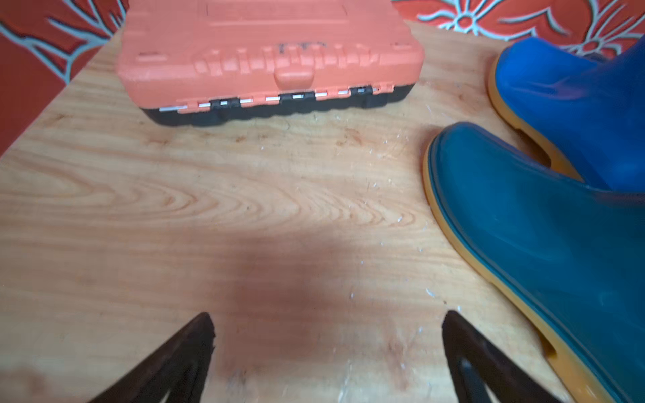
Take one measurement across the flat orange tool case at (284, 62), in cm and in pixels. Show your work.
Physical span ≈ 25.2 cm
Edge pixels: (117, 62), (422, 62)
Span in pixels = 422 − 117 = 305 px
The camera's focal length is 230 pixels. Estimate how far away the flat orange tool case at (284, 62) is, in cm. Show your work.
Depth = focal length × physical span / span in pixels = 230 × 25.2 / 305 = 19.0 cm
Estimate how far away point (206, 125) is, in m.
0.214
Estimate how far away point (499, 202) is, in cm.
17.0
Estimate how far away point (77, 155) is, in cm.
18.9
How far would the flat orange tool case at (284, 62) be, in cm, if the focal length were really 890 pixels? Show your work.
Depth = focal length × physical span / span in pixels = 890 × 25.2 / 305 = 73.5 cm
